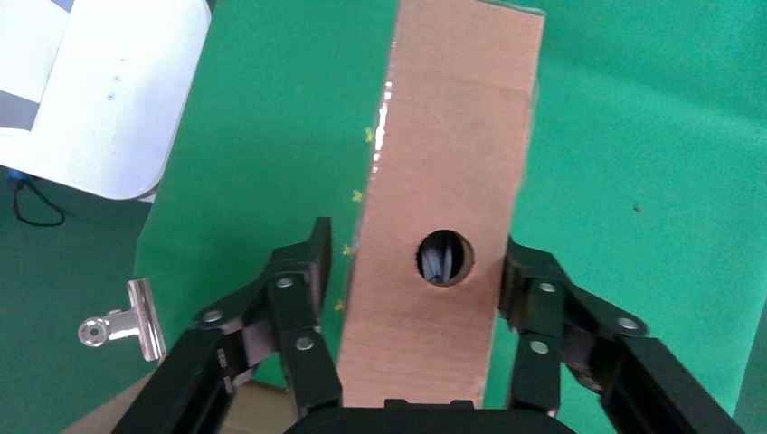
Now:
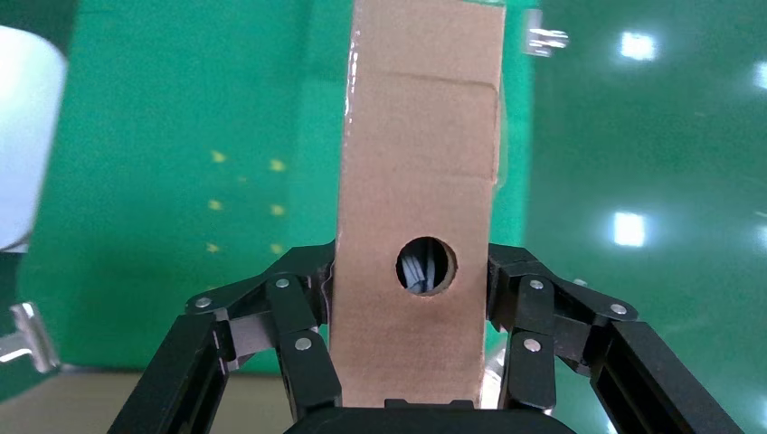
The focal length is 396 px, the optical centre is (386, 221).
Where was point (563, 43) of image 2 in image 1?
out of view
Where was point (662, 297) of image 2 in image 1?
out of view
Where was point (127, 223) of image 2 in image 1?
[252, 197]
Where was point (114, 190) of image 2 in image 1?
[242, 154]
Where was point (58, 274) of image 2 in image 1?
[172, 244]
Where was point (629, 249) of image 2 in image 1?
out of view
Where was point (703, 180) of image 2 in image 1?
out of view
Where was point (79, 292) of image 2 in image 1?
[191, 269]
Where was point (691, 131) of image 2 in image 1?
out of view
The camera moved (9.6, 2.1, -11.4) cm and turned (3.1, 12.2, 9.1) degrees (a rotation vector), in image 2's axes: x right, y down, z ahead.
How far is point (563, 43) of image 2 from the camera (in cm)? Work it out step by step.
In image 1: out of view, so can't triangulate
Depth by eye ≈ 58.2 cm
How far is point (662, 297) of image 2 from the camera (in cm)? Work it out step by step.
In image 1: out of view, so can't triangulate
Depth by eye ≈ 56.4 cm
